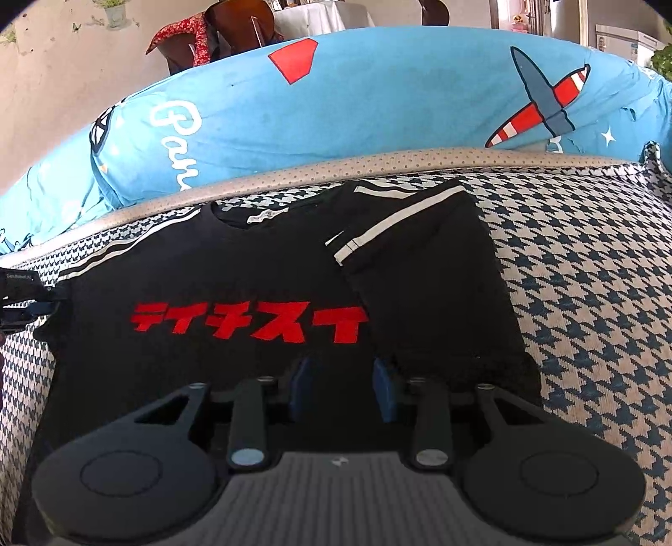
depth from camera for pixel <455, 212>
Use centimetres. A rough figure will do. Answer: 23 cm
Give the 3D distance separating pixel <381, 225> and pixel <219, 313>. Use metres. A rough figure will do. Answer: 0.14 m
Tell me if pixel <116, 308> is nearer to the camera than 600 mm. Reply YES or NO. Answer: YES
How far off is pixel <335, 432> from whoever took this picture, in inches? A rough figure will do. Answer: 6 in
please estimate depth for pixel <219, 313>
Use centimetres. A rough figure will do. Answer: 23 cm
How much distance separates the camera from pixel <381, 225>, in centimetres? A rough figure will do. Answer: 22 cm
